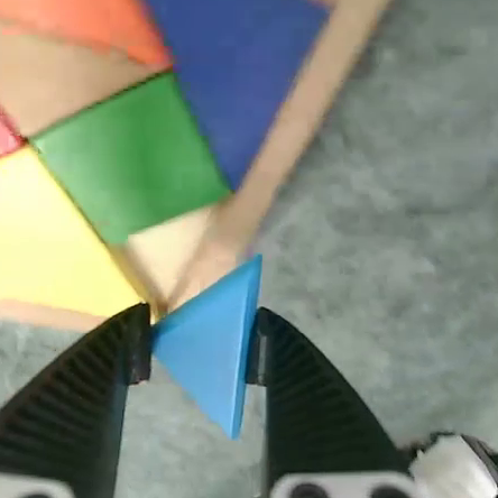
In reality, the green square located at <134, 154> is thirty-eight millimetres wide.
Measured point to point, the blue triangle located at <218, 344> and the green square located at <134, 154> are fifty millimetres apart.
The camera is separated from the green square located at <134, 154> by one hundred twenty-five millimetres.
